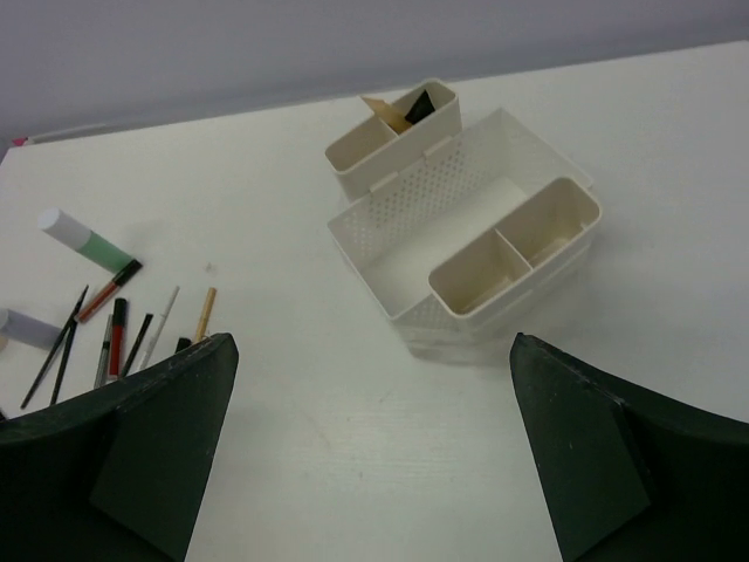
**How far apart are the jaw tips and the white compartment box at column 370, row 152? Don't use digits.**
Three hundred fourteen millimetres.

